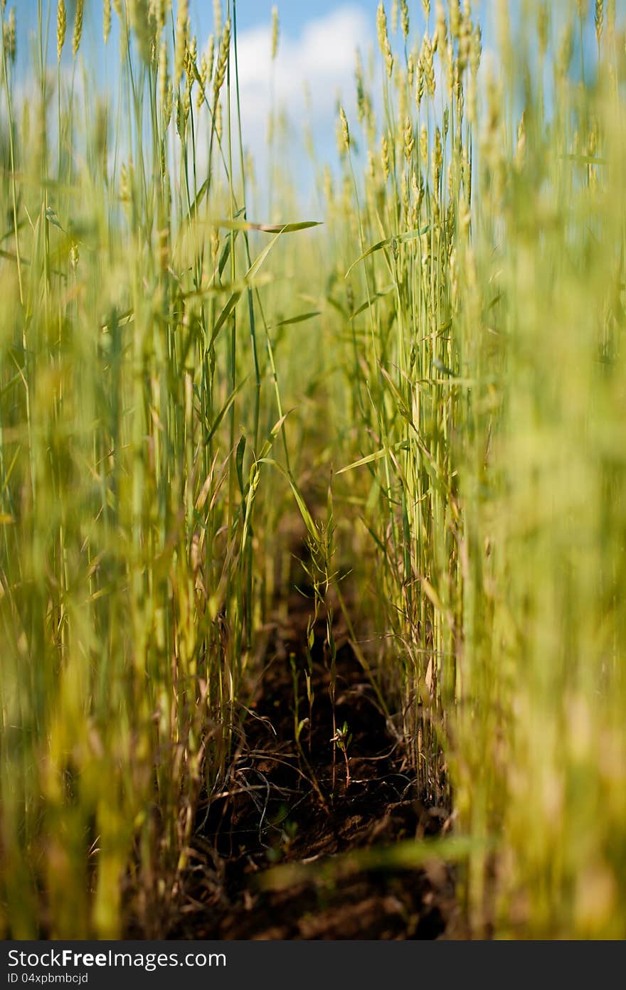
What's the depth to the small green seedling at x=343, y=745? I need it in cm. Its depth is about 96.9 centimetres.
